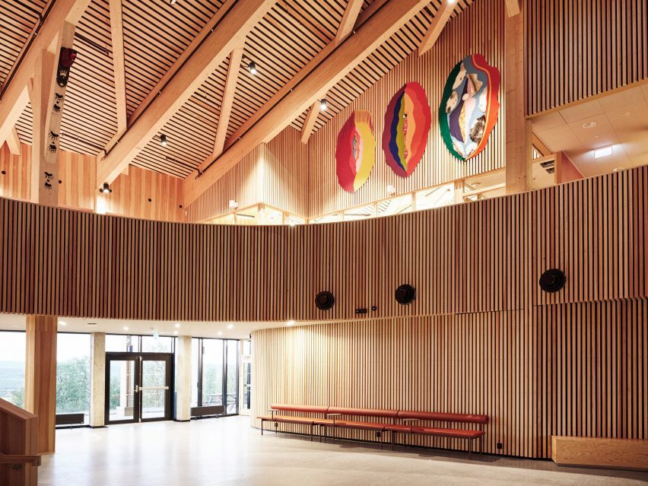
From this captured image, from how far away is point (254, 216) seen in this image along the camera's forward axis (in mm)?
15211

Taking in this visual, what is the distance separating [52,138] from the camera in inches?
446

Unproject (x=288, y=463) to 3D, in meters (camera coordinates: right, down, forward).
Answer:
(-0.60, 3.72, 9.30)

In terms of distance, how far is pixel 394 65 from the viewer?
14836 millimetres

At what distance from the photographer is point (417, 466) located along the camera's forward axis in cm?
898

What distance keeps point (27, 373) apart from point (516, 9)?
38.2 ft

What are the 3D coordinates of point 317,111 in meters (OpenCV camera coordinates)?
(-0.19, -3.77, 15.80)

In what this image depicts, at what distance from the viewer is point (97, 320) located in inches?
471

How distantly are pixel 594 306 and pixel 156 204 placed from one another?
1213 cm

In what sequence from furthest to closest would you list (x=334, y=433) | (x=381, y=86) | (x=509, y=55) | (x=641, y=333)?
(x=381, y=86), (x=334, y=433), (x=509, y=55), (x=641, y=333)

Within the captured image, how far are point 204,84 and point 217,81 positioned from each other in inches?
12.4

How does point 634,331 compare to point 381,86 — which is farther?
point 381,86

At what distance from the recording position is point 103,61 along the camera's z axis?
12797 millimetres

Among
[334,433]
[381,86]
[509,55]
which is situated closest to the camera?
[509,55]

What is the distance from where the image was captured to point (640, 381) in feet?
28.2

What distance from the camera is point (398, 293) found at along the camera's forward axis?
10586 millimetres

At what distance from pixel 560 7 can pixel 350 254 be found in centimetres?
597

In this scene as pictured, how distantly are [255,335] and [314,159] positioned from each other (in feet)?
17.7

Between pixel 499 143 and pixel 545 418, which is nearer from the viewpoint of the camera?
pixel 545 418

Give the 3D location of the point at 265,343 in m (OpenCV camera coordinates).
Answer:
(-1.53, 2.64, 14.48)

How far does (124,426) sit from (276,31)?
11386 millimetres

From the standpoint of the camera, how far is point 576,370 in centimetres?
916

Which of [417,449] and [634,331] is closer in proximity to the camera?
[634,331]
